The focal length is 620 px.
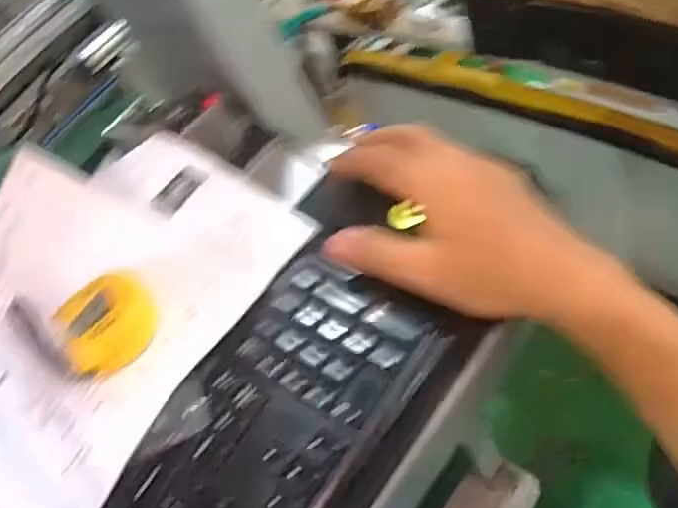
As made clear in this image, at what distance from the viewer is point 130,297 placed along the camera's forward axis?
15.40 inches

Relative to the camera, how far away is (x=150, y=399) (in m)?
0.37

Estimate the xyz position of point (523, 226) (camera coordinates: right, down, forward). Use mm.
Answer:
(100, -16, 327)

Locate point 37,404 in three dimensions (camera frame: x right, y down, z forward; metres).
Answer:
(-0.213, 0.094, 0.381)

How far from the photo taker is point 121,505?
32.9 cm

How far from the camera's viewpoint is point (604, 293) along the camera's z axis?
11.91 inches

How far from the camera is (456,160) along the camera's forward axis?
35.0cm

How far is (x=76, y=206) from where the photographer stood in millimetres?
460

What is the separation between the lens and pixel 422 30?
1.20 m

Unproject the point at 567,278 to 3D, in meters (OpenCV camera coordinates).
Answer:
(0.121, 0.012, 0.310)

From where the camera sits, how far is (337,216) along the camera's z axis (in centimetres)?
41.2

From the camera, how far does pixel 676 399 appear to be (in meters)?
0.29
